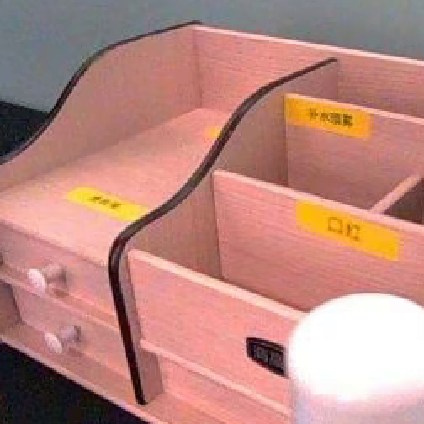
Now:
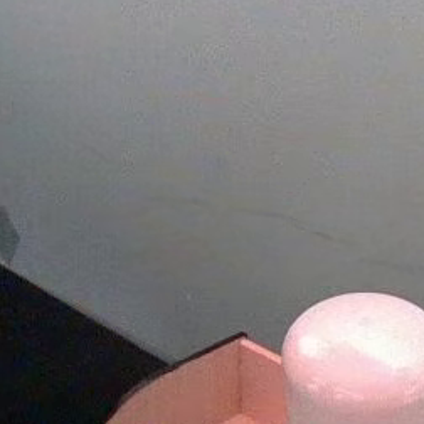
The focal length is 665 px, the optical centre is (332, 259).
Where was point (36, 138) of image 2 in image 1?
out of view
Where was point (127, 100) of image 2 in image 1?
out of view
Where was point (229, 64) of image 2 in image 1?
out of view
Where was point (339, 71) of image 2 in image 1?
out of view
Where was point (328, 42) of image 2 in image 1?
out of view
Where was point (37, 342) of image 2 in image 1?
out of view
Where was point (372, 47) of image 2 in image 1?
out of view
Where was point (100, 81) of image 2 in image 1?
out of view
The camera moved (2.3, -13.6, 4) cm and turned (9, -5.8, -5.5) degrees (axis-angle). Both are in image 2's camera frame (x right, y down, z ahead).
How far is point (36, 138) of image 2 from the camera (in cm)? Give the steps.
Same point in image 1: out of view, so can't triangulate
Estimated depth ≈ 67.8 cm
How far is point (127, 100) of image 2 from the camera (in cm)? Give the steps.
Same point in image 1: out of view, so can't triangulate
Estimated depth ≈ 56.2 cm
